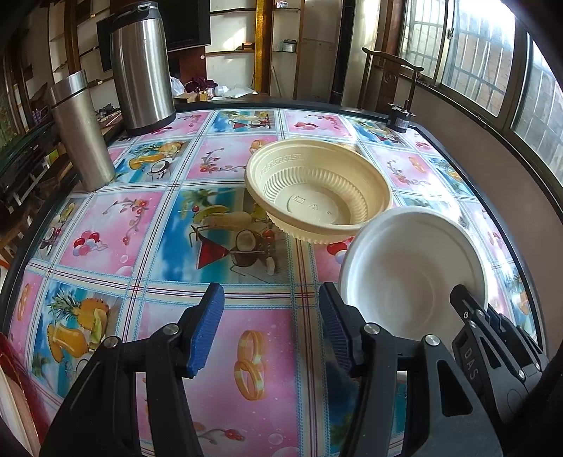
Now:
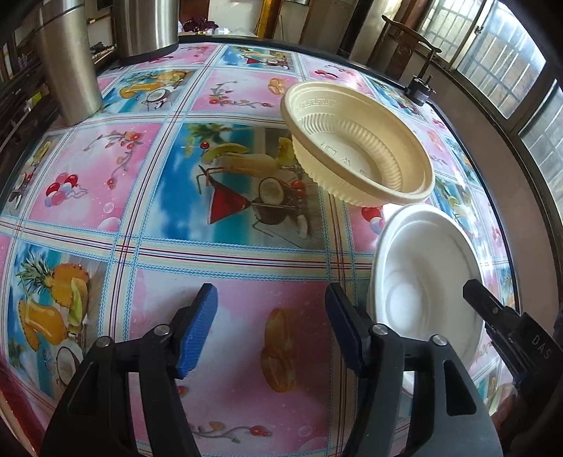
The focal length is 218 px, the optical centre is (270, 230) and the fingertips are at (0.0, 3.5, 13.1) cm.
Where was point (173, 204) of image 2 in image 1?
[171, 255]
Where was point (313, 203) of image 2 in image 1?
[280, 246]
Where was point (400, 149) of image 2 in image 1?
[365, 184]
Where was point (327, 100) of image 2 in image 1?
[293, 155]
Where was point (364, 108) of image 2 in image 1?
[329, 154]
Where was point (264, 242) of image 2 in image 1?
[239, 280]
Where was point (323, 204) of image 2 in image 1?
[290, 246]
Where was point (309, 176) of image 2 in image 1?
[276, 225]
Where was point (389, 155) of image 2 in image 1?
[356, 192]
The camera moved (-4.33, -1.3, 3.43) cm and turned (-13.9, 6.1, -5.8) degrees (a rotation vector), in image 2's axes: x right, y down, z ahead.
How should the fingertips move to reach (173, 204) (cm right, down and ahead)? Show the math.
In image 1: (171, 255)
Lens distortion: too large to triangulate
Depth ≈ 14.5 cm
Right of the camera ≈ -7.0 cm
Down from the camera ≈ -1.9 cm
From the fingertips = (right, down, depth) - fingertips = (-7.0, -1.9, 14.5) - (0.0, 3.5, 13.1) = (-7.0, -5.4, 1.4) cm
Between the fingers? no
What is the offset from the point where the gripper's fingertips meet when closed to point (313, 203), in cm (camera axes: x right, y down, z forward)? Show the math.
In image 1: (280, 246)
Lens distortion: small
Without the rotation = (280, 246) rotated by (13.9, -6.1, 5.8) degrees = (258, 193)
Parallax in x = 258 - 313 = -55 px
Pixels from centre = 258 - 270 = -12 px
Depth = (focal length · move right - pixels from centre · move ahead) / parallax = (218 · (-4.33) - (-12) · 3.43) / (-55) = (-943.94 - (-41.16)) / (-55) = -902.78 / (-55) = 16.4 cm
Right of the camera = (x - centre x) · depth / focal length = (313 - 270) · 16.4 / 218 = 3.2 cm
Down from the camera = (y - centre y) · depth / focal length = (203 - 230) · 16.4 / 218 = -2.0 cm
From the fingertips = (right, down, depth) - fingertips = (3.2, -2.0, 16.4) - (0.0, 3.5, 13.1) = (3.2, -5.5, 3.3) cm
Between the fingers? no
